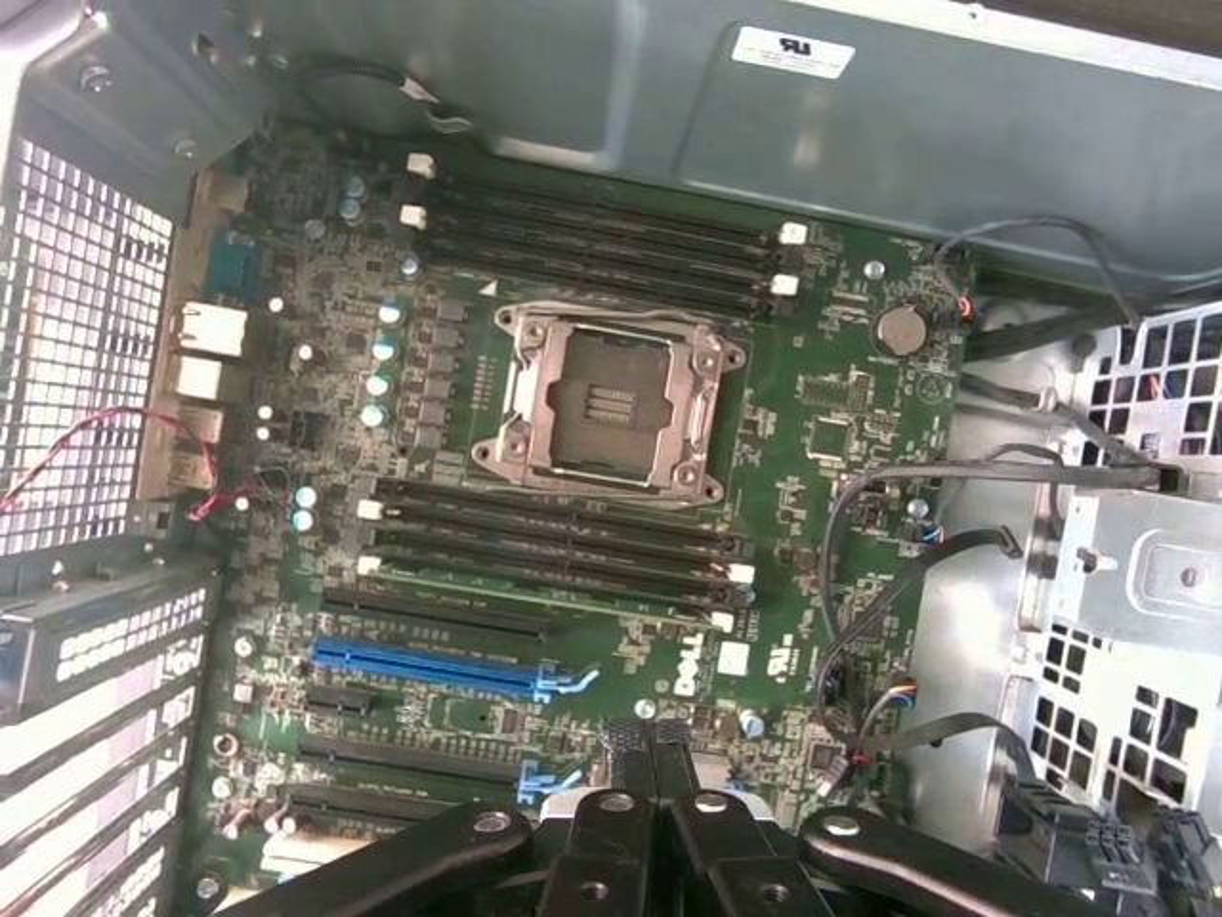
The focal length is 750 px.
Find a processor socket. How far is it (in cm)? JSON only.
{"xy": [613, 390], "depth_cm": 30.9}
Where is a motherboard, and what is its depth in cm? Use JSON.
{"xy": [548, 425], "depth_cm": 30.2}
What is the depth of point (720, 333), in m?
0.312
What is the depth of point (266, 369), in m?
0.305
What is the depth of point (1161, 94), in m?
0.191
